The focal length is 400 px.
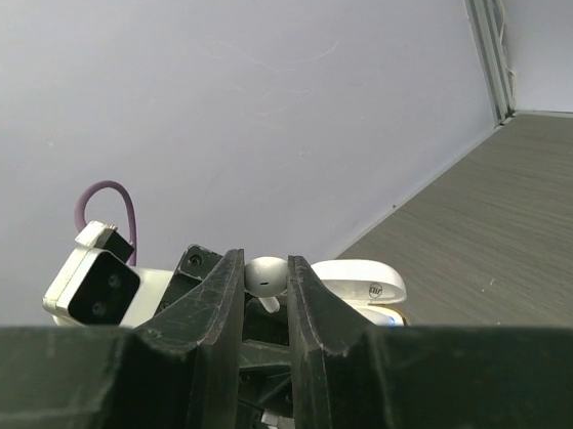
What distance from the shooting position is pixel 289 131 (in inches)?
27.05

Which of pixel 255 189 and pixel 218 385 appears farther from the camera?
pixel 255 189

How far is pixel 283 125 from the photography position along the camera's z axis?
0.68 m

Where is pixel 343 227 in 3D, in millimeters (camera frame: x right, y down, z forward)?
(112, 26, 791)

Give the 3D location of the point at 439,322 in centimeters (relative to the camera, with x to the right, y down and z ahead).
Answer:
(19.4, 13.7, 51.5)

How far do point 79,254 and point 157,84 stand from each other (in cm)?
41.5

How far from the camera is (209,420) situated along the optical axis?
0.06 metres

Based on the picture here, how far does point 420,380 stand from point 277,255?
0.72 metres

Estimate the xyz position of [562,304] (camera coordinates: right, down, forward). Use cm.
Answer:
(31.1, 10.2, 45.9)

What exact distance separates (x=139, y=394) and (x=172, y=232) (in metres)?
0.65

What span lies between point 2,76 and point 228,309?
58.4cm

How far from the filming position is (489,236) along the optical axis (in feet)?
1.93

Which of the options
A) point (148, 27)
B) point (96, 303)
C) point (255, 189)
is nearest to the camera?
point (96, 303)

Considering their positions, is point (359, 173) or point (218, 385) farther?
point (359, 173)

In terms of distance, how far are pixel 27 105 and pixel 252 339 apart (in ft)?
1.61

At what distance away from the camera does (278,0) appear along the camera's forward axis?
61.5 centimetres

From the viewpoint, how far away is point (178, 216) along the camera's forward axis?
25.86 inches

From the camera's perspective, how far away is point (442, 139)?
82.1 cm

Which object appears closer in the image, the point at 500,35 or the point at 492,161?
the point at 492,161

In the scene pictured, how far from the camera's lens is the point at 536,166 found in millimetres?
657

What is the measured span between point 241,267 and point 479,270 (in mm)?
505

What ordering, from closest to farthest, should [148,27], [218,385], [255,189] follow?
[218,385] → [148,27] → [255,189]

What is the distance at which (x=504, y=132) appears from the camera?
2.530 feet
